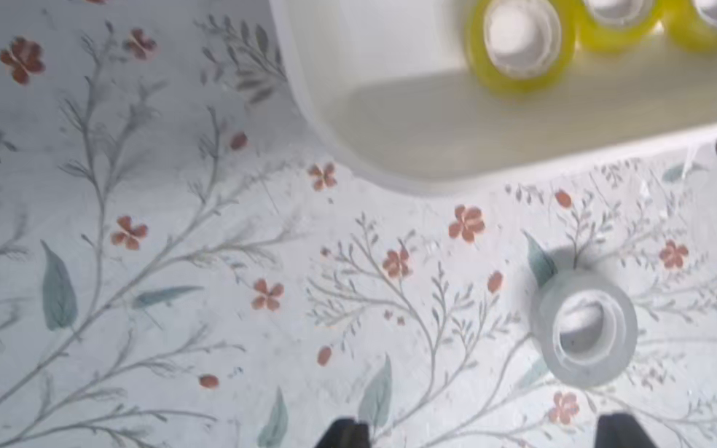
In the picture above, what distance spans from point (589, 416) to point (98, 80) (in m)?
0.265

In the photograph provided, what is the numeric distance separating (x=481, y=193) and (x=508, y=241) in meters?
0.025

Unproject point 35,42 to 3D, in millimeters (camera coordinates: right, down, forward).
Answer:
(-131, -74, 237)

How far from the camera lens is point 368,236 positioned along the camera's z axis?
23.3cm

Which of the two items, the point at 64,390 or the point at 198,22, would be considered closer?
the point at 198,22

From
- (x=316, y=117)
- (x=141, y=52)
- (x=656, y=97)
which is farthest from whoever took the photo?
(x=141, y=52)

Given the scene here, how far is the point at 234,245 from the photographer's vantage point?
239 millimetres

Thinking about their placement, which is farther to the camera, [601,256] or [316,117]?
[601,256]

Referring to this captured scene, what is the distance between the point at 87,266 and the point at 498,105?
0.622ft

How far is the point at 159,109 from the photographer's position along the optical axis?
235 millimetres

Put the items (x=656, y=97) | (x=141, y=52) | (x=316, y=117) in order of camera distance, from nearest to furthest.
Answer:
(x=316, y=117)
(x=656, y=97)
(x=141, y=52)

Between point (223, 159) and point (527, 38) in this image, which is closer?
point (527, 38)

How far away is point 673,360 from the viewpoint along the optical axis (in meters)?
0.224

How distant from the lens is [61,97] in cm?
23.9

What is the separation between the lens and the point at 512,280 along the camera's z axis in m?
0.228

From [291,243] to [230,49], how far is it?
0.085m

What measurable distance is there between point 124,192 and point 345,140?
4.78 inches

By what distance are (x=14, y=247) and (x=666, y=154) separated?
29.3 centimetres

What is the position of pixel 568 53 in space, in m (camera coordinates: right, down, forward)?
(0.092, -0.070, 0.197)

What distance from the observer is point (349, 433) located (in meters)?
0.094

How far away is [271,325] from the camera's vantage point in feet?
0.793

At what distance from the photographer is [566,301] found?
208 mm

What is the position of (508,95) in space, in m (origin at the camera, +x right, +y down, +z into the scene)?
(0.069, -0.056, 0.215)
